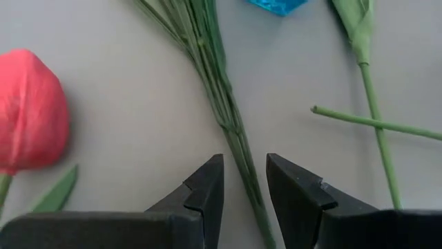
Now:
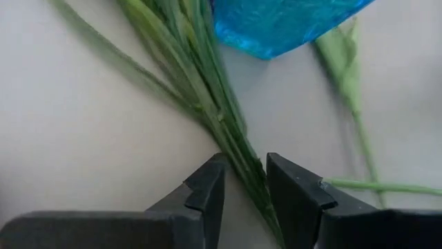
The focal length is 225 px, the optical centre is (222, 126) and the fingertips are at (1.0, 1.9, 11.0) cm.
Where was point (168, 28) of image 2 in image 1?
out of view
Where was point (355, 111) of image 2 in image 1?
[363, 62]
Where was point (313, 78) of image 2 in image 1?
[326, 31]
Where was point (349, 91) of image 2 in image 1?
[360, 43]
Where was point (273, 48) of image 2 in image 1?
[287, 3]
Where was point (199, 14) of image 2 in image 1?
out of view
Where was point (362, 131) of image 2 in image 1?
[368, 79]
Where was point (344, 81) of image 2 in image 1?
[356, 33]
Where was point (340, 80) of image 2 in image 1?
[352, 32]
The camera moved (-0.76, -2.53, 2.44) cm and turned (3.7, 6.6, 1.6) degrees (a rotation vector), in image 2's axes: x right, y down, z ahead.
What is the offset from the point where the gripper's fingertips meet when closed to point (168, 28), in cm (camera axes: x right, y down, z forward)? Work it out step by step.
Match in image 1: out of view, so can't triangulate
Estimated depth ≈ 11.4 cm
Right of the camera = (x - centre x) · depth / focal length = (168 - 222) · 11.4 / 225 = -2.7 cm
Down from the camera = (y - centre y) · depth / focal length = (28 - 126) · 11.4 / 225 = -5.0 cm
Offset = (right, down, depth) - fingertips = (-2.7, -5.0, 11.4) - (1.0, 1.9, 11.0) = (-3.7, -6.9, 0.4) cm
Between the fingers? no
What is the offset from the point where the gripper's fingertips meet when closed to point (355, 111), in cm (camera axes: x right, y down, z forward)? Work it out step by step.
Match in image 1: (363, 62)
Lens distortion: small
Corrected for the turn = (363, 62) rotated by (-3.7, -6.6, -1.6) degrees = (326, 78)
Disparity in y = 78 - 111 = -33 px
Pixels from centre = 78 - 126 = -48 px
Depth = (focal length · move down - pixels from centre · move ahead) / disparity = (225 · (-2.53) - (-48) · 2.44) / (-33) = (-569.25 - (-117.12)) / (-33) = -452.13 / (-33) = 13.7 cm
Right of the camera = (x - centre x) · depth / focal length = (355 - 222) · 13.7 / 225 = 8.1 cm
Down from the camera = (y - centre y) · depth / focal length = (111 - 126) · 13.7 / 225 = -0.9 cm
Offset = (right, down, depth) - fingertips = (8.1, -0.9, 13.7) - (1.0, 1.9, 11.0) = (7.1, -2.8, 2.7) cm
Between the fingers? no
